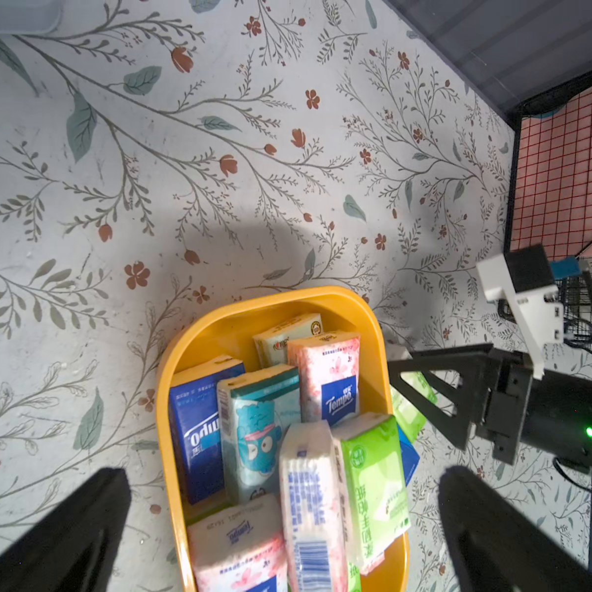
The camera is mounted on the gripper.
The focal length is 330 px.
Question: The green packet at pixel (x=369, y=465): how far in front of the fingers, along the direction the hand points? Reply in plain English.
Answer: It's 8 cm.

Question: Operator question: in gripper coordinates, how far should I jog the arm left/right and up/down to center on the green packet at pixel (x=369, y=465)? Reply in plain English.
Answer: Shift 6 cm to the right and 9 cm down.

